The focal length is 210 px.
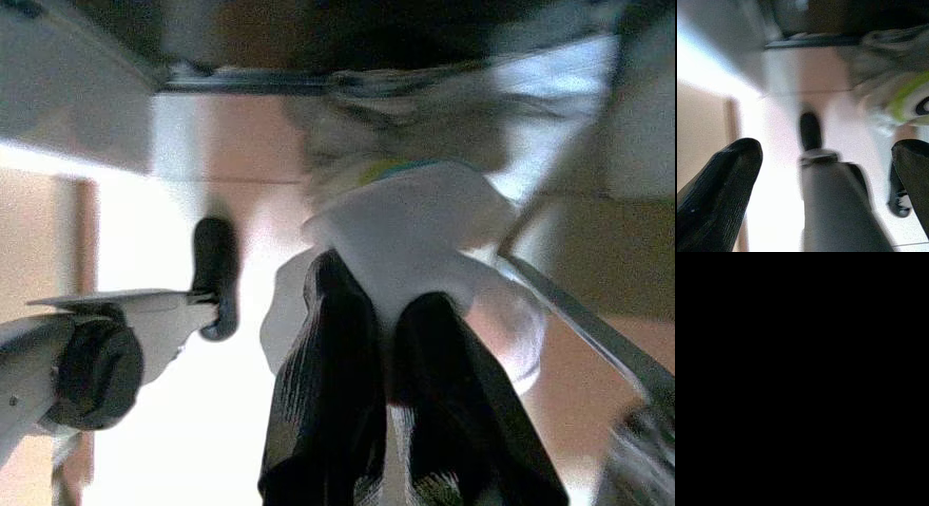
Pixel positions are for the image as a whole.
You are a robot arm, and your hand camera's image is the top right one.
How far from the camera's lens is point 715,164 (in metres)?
0.073

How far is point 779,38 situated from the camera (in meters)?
0.627

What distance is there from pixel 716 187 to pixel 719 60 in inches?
10.15

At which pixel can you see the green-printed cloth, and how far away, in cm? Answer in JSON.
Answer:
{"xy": [926, 100], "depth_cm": 31.3}

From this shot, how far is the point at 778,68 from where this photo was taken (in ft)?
2.038

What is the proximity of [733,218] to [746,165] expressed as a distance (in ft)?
0.064

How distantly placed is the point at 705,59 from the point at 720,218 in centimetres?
24.6

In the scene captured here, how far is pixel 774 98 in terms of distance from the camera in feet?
2.048

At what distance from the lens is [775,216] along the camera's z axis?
648 mm

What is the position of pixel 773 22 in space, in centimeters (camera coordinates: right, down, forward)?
(-7.3, -26.3, 54.6)

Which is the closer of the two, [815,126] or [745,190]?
[745,190]

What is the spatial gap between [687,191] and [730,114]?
590 millimetres

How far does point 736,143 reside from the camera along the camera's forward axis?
0.091 m

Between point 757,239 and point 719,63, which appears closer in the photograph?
point 719,63

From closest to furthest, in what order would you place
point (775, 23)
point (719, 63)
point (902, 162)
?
1. point (902, 162)
2. point (719, 63)
3. point (775, 23)

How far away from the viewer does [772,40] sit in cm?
62.3

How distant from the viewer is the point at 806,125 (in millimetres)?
607

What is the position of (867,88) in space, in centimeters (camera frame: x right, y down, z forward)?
(16.9, -9.8, 55.3)
